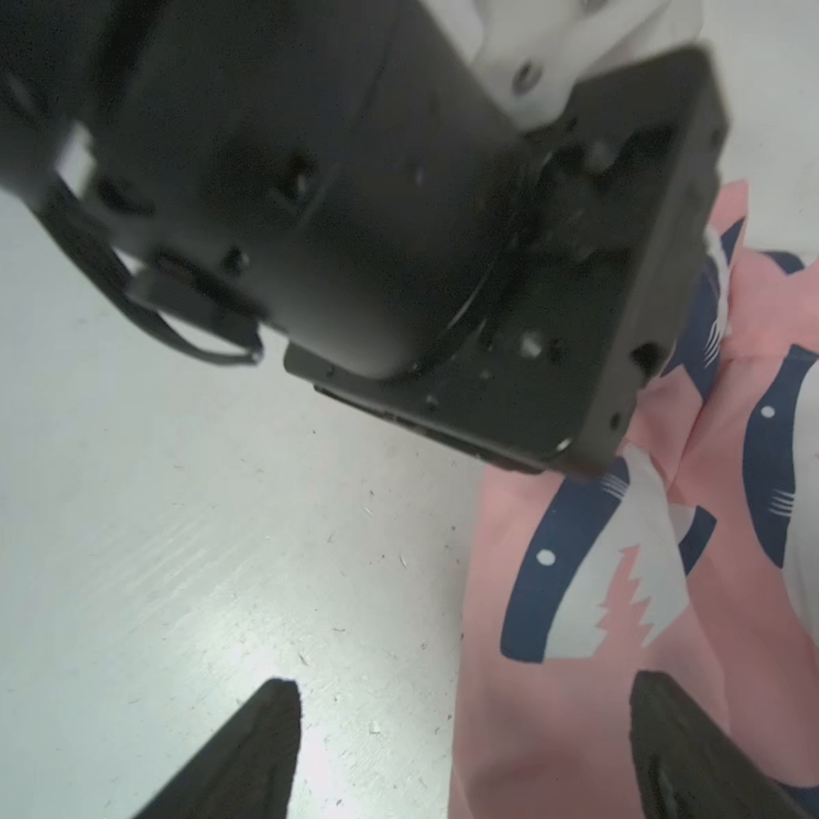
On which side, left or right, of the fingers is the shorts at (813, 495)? Pretty sure it's right.
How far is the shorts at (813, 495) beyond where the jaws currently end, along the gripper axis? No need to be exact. Something like 8 centimetres.
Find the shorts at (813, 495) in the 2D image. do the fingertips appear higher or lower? The fingertips are lower in the 2D image.
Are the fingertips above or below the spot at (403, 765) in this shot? The fingertips appear above the spot at (403, 765) in the shot.
